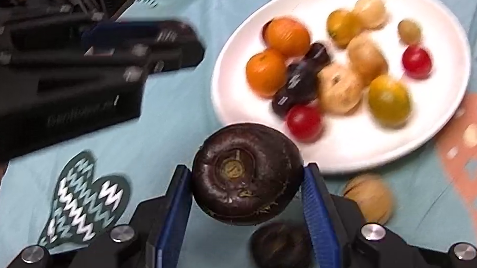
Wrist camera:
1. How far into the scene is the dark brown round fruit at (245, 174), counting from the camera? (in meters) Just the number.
0.11
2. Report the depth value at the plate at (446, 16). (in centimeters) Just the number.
27
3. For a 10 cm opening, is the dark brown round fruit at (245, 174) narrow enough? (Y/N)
Y
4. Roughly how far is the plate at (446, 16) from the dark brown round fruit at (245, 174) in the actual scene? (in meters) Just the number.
0.28
